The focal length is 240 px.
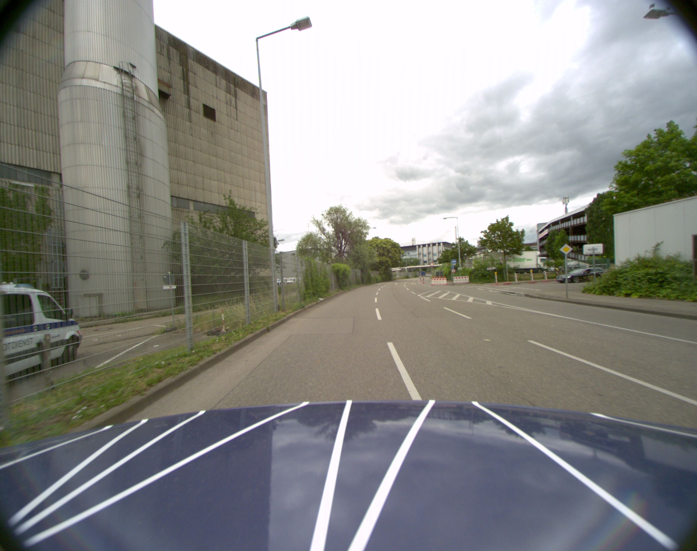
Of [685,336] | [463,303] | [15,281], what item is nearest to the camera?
[685,336]

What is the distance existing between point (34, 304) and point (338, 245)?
40.0 meters

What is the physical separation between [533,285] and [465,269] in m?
15.8

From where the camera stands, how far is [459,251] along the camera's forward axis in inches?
1728

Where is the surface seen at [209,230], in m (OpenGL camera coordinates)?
(-13.92, 4.66, -24.20)

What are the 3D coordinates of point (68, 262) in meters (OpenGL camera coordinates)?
(-19.41, 1.06, -16.90)

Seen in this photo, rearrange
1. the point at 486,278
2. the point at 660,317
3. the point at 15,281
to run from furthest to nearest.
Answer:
the point at 486,278 → the point at 15,281 → the point at 660,317

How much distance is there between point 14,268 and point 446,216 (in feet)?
161

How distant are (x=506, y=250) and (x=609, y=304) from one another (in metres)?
26.3

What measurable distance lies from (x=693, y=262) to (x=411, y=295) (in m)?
13.1

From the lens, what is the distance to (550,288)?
65.8ft

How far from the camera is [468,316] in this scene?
9.26 metres

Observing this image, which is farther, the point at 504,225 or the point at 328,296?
the point at 504,225

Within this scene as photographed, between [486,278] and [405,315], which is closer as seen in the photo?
[405,315]

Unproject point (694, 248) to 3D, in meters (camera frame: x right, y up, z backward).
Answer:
(14.89, 1.29, -10.58)

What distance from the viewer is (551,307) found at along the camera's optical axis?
11215 mm

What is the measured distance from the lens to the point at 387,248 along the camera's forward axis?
6168 centimetres

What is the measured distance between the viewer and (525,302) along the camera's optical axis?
1336 cm

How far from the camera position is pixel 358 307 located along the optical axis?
12.6 m

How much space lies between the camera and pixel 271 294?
9.25 m

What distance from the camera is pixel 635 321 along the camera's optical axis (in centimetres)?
790

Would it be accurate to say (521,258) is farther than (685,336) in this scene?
Yes

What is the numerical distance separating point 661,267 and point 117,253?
3130 centimetres
